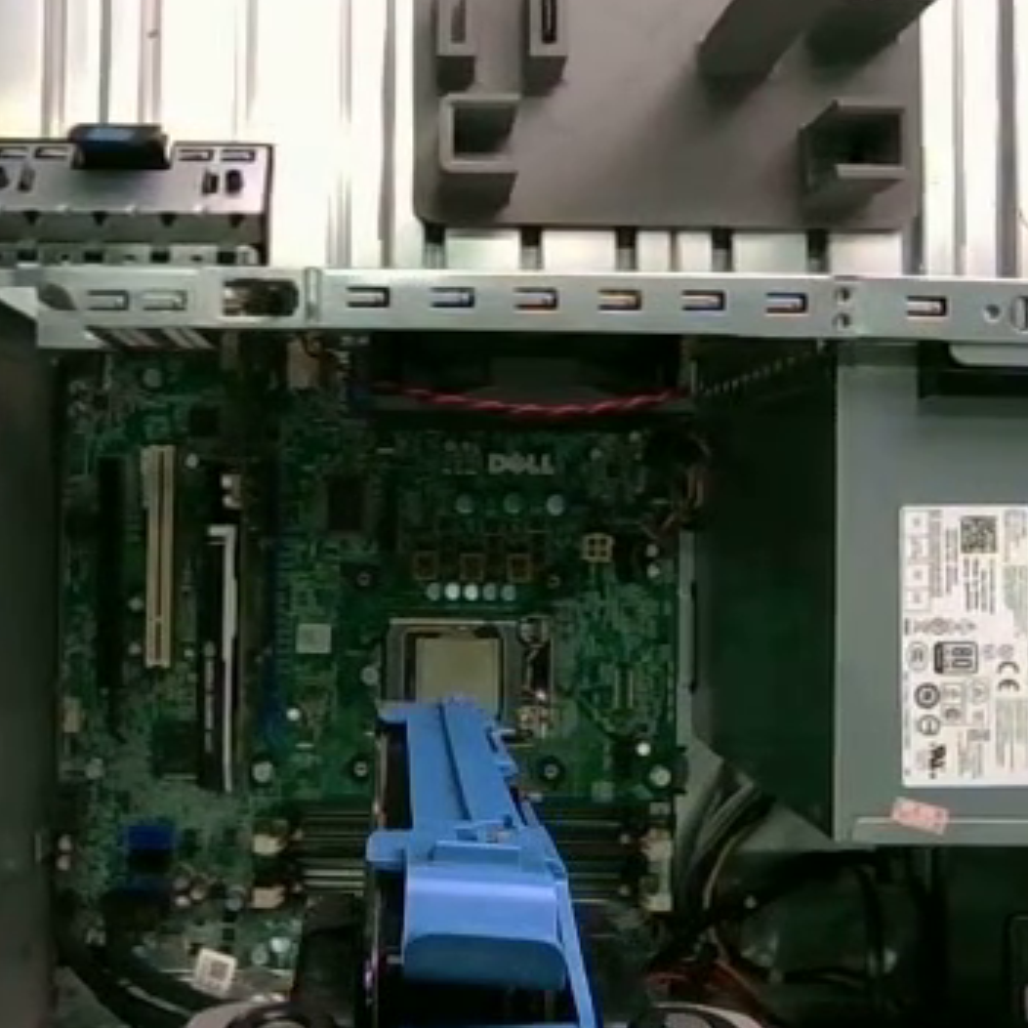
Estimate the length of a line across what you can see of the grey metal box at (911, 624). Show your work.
True size ~ 13.3 cm
Edge pixels: (907, 840), (916, 357)
Size in pixels = sqrt((916 - 907)**2 + (840 - 357)**2) = 483 px
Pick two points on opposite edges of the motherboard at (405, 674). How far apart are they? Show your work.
True size ~ 24.5 cm
Edge pixels: (65, 669), (686, 679)
Size in pixels = sqrt((686 - 65)**2 + (679 - 669)**2) = 621 px
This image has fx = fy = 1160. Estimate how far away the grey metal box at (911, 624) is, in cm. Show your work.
Distance from the camera = focal length * true size / size in pixels = 1160 * 13.3 / 483 = 31.9 cm
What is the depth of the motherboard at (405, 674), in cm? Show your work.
Distance from the camera = focal length * true size / size in pixels = 1160 * 24.5 / 621 = 45.8 cm
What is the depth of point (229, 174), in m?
0.342
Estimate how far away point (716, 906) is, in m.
0.447
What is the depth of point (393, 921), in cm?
13.4
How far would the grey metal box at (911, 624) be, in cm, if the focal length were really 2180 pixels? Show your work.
Distance from the camera = focal length * true size / size in pixels = 2180 * 13.3 / 483 = 60.0 cm
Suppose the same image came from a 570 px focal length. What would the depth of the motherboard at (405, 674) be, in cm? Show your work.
Distance from the camera = focal length * true size / size in pixels = 570 * 24.5 / 621 = 22.5 cm
